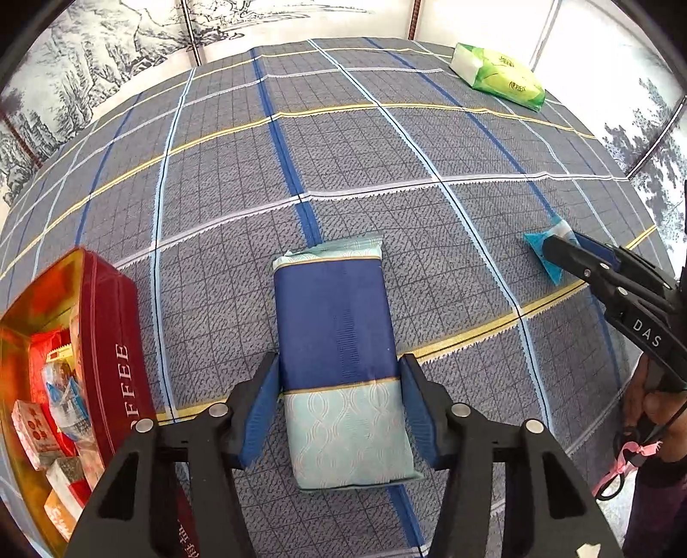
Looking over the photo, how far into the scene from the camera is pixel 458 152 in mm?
188

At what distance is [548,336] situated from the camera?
5.26 inches

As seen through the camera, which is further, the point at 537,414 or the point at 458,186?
the point at 458,186

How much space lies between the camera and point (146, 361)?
0.120 meters

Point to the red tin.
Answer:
(112, 309)

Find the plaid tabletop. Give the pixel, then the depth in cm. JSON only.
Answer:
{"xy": [386, 145], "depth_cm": 18.4}

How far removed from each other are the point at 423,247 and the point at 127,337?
183mm

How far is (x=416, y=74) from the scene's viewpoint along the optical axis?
250 mm

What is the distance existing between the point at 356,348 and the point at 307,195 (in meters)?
0.104

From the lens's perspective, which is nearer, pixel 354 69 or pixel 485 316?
pixel 485 316

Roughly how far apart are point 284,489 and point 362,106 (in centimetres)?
29.7

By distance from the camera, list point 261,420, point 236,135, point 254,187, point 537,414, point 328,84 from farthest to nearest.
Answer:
point 328,84 > point 236,135 > point 254,187 > point 537,414 > point 261,420

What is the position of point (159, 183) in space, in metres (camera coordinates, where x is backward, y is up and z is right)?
(-0.167, 0.090, -0.152)

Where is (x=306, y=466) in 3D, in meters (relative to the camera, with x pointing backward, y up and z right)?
(-0.092, -0.073, -0.015)

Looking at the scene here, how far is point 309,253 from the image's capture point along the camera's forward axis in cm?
12.5

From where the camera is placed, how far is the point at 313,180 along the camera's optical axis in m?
0.167

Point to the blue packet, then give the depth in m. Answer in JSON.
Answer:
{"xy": [337, 326], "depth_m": 0.113}

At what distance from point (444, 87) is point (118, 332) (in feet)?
1.310

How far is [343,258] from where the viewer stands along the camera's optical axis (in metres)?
0.123

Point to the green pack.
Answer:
(500,74)

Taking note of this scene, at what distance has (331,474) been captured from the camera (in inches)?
3.59
